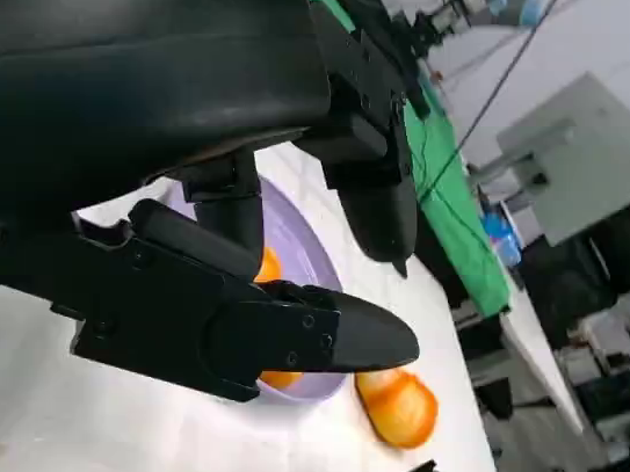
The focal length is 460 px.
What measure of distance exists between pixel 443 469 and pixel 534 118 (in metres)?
1.108

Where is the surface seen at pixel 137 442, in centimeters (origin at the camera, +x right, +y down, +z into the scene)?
(-8.5, 9.9, 22.0)

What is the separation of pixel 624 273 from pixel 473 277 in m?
1.267

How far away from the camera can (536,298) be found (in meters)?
1.884

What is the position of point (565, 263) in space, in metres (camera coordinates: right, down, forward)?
(1.007, 0.112, 1.781)

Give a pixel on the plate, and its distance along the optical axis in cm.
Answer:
[298, 255], 41.9 cm

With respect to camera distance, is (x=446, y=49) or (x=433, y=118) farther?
(x=446, y=49)

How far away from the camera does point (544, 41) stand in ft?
5.134

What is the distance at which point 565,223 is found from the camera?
1051 mm

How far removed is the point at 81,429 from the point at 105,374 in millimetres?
28

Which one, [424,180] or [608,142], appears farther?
[608,142]

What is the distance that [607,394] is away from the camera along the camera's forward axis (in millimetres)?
3493

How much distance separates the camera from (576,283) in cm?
180.5

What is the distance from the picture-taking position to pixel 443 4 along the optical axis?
0.922 m

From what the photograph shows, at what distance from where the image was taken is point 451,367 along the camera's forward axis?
0.669 metres

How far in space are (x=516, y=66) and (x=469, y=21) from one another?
0.730 m

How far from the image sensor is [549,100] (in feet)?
4.175
